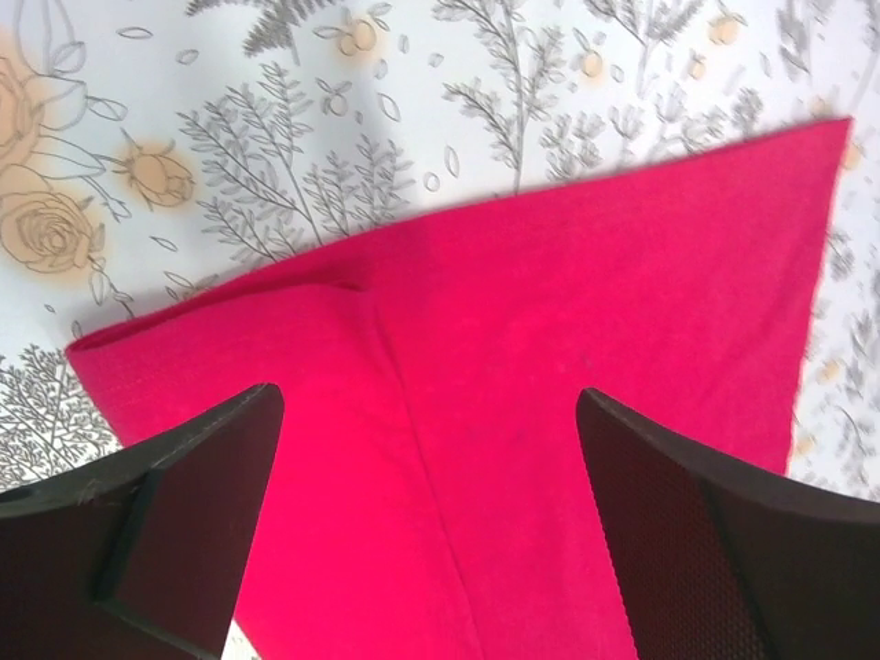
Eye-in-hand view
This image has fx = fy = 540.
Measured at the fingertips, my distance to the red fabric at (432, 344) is 3.4 inches.
